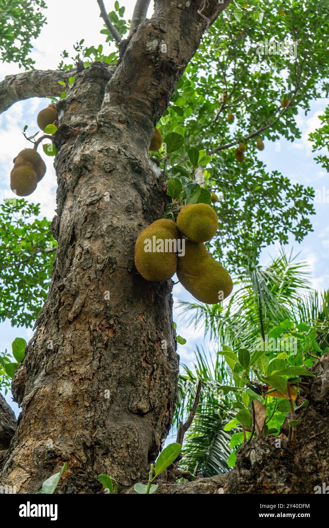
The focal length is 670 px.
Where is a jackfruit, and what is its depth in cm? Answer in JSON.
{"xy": [203, 274], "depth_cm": 323.8}
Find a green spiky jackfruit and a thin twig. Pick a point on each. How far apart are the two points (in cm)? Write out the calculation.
Green spiky jackfruit: pixel (157, 250), depth ~ 286.4 cm
Thin twig: pixel (190, 416), depth ~ 263.6 cm
Offset across the image ~ 67.0 cm
Depth offset = 286.4 - 263.6 = 22.8 cm
Total distance = sqrt(offset across the image**2 + depth offset**2) = sqrt(67.0**2 + 22.8**2) = 70.8 cm
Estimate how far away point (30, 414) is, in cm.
254.3
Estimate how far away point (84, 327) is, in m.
2.691
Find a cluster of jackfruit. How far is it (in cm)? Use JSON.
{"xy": [190, 255], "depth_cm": 327.5}
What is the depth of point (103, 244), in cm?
290.1
